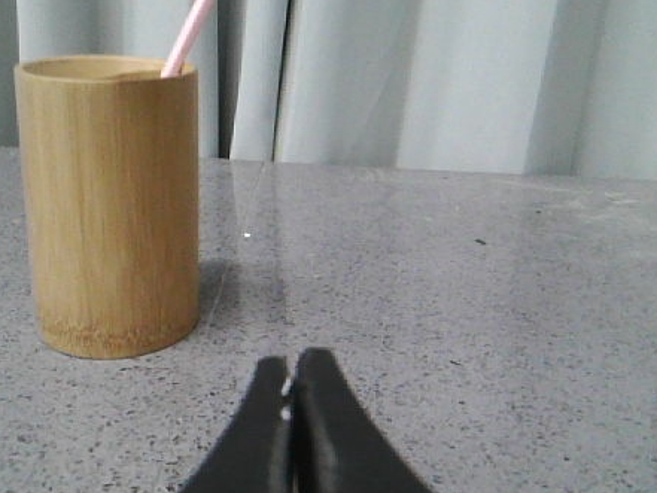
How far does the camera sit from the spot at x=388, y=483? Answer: 7.9 centimetres
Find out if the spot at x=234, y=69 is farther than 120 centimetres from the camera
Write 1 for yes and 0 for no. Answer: 0
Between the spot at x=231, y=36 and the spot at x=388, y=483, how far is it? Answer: 65.2 centimetres
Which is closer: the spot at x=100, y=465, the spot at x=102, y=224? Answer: the spot at x=100, y=465
